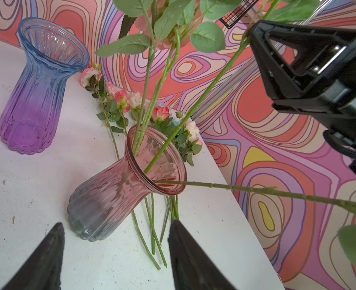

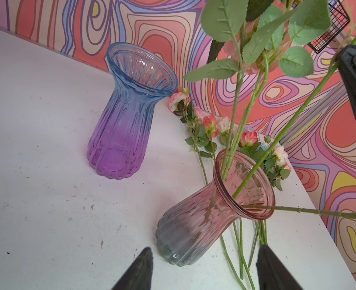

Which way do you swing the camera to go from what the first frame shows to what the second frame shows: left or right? left
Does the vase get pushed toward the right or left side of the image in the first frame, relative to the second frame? left
